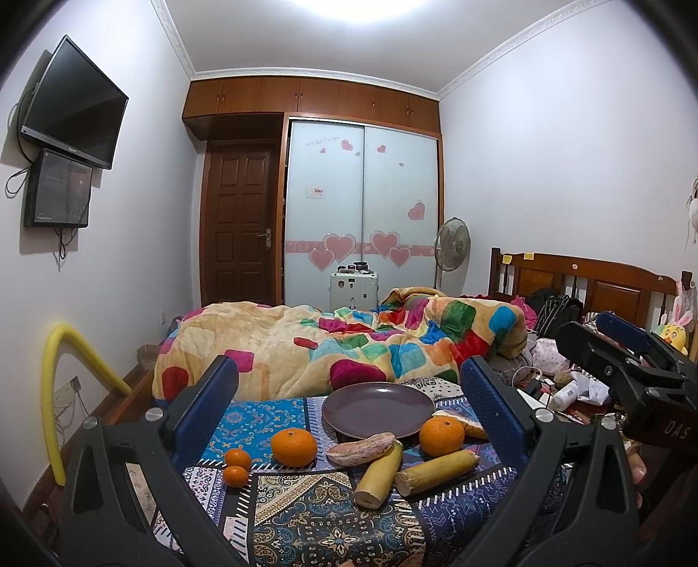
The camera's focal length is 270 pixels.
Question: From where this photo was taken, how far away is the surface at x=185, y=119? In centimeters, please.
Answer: approx. 179.8 cm

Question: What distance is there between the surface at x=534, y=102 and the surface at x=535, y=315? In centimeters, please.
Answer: approx. 137.2 cm

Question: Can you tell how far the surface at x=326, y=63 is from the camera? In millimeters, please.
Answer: approx. 1830 mm

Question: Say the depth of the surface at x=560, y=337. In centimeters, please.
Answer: approx. 10.9 cm

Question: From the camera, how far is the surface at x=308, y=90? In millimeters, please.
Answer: approx. 2001 mm

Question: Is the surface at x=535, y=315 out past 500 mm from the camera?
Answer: yes

